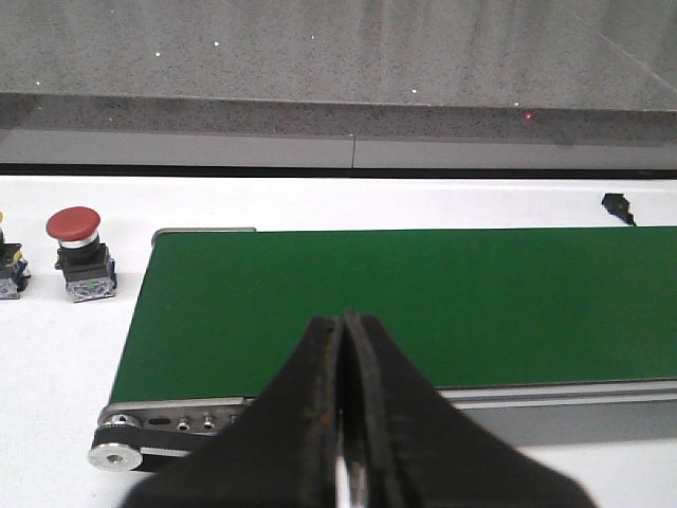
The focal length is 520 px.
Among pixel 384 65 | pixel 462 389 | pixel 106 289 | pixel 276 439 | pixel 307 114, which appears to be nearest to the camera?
pixel 276 439

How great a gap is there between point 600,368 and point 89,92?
0.514 metres

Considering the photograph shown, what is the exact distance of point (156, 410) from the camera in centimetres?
29.1

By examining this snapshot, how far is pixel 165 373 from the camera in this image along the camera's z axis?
31.1 centimetres

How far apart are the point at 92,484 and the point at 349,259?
22.3 cm

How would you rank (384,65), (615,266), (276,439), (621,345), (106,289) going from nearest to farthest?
(276,439) → (621,345) → (615,266) → (106,289) → (384,65)

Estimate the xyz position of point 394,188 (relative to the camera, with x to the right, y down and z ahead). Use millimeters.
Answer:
(63, -50, 601)

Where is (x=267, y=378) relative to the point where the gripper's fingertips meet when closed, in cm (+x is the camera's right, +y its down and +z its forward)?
(-4.3, 5.4, 19.5)

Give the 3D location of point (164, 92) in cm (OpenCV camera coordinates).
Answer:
(-18.0, -14.4, 54.1)

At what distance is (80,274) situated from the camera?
42.6 cm

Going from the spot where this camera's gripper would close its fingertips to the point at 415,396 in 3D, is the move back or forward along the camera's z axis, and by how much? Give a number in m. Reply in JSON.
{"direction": "back", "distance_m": 0.039}

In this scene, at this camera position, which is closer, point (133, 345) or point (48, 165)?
point (133, 345)

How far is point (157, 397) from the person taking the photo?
29.8 centimetres

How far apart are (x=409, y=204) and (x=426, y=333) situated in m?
0.254

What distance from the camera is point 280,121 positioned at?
559 mm

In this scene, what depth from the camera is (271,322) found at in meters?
0.347

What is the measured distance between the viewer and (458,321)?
35.7 centimetres

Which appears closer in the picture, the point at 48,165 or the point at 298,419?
the point at 298,419

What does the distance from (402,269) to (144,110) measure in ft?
1.074

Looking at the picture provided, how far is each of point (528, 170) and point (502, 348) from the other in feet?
1.153

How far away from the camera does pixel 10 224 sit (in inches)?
20.30

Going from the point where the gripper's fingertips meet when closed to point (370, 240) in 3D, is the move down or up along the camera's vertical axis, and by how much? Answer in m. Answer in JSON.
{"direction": "up", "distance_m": 0.026}

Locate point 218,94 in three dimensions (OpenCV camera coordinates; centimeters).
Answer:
(-12.6, -14.3, 54.4)

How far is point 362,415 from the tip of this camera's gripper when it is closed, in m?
0.033

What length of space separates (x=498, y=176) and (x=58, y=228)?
47.2cm

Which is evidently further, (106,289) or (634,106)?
(634,106)

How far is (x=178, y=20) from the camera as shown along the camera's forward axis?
71.2cm
